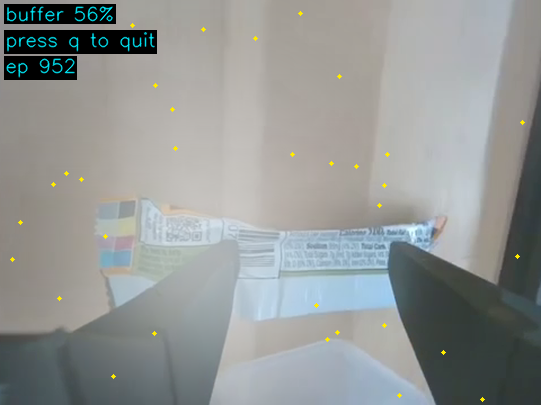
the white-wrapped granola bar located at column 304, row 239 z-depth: 12 centimetres
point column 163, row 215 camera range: 11 centimetres
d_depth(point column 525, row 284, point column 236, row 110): 9 centimetres
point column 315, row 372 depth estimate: 15 centimetres
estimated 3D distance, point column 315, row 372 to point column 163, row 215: 9 centimetres
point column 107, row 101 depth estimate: 10 centimetres
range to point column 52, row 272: 10 centimetres
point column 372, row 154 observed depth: 14 centimetres
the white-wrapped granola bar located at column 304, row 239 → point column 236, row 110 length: 5 centimetres
